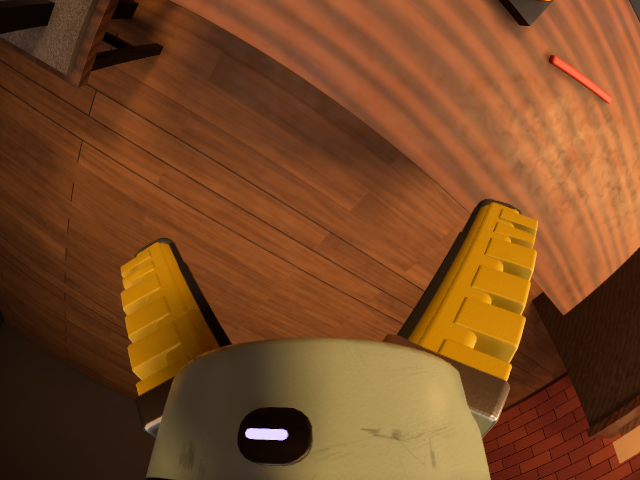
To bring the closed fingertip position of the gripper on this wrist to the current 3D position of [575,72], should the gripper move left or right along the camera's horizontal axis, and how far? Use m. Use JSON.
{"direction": "right", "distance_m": 0.366}

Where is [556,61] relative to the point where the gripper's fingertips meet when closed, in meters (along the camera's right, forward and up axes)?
(0.324, 0.176, 0.250)

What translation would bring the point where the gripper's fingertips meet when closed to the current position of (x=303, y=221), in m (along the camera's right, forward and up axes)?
(-0.072, 1.221, 0.083)

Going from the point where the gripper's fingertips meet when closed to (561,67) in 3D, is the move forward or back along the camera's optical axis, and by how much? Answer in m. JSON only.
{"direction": "forward", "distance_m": 0.180}

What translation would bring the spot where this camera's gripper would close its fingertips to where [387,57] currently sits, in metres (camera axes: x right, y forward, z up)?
(0.082, 0.216, 0.228)

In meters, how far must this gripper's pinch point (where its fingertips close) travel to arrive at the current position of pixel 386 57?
0.32

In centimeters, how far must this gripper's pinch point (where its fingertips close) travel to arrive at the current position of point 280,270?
141.2

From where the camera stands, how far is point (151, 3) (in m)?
0.78

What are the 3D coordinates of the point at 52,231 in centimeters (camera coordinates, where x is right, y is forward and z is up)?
(-159.9, 139.5, 5.1)

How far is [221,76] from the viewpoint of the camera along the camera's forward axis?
97.4cm

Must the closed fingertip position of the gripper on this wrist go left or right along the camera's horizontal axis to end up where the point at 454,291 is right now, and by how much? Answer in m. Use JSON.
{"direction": "right", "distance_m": 0.031}

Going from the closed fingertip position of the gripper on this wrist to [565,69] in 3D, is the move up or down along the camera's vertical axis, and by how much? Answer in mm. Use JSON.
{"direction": "up", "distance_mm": 244}

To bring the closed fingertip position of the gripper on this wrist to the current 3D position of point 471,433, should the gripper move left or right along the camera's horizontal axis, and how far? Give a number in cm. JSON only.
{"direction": "right", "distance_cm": 2.4}

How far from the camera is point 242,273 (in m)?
1.53

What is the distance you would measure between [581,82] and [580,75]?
0.47 inches

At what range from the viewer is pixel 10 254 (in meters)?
1.53

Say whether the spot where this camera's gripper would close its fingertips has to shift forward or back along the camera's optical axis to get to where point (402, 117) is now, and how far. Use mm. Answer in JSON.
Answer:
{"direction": "forward", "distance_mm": 262}

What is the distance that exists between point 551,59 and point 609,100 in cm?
14.3

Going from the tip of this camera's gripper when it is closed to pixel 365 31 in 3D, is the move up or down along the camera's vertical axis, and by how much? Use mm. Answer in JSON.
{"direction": "up", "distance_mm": 254}
